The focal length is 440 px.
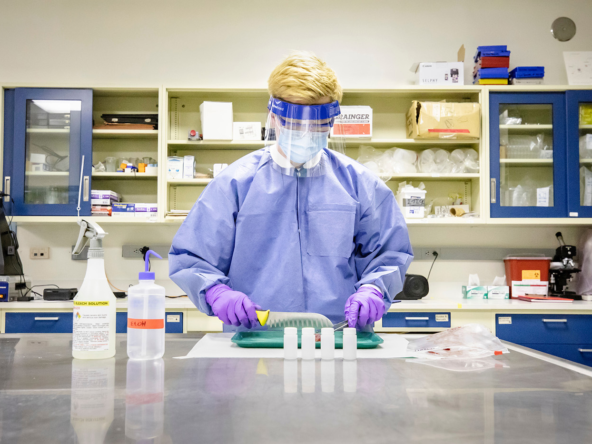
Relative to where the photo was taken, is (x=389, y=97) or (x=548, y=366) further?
(x=389, y=97)

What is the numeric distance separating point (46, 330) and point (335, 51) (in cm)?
263

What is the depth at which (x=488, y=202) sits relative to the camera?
2854 millimetres

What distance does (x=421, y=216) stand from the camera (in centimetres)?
287

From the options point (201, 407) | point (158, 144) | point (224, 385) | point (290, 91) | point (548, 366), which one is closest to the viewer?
point (201, 407)

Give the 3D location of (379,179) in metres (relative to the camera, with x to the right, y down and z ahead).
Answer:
(0.28, -0.14, 1.47)

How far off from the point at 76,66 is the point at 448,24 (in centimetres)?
273

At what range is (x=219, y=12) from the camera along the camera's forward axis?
326 centimetres

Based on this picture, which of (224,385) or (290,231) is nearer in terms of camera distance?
(224,385)

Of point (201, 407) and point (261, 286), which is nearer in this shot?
point (201, 407)

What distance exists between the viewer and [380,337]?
112cm

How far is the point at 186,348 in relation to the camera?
1.03m

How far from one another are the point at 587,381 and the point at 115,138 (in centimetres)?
315

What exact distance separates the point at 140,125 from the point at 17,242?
1.18 meters

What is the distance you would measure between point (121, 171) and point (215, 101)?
2.65ft

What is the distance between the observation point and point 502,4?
3.25 metres

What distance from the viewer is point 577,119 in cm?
288

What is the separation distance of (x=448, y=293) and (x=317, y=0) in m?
2.34

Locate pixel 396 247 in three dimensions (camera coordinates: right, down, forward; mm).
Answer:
(315, 79, 1376)

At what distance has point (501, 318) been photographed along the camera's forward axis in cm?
254

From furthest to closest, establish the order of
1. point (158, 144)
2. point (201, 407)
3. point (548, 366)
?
point (158, 144) > point (548, 366) > point (201, 407)

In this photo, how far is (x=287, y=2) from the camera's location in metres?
3.26

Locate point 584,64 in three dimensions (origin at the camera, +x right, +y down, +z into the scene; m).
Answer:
(1.98, -1.09, 3.00)
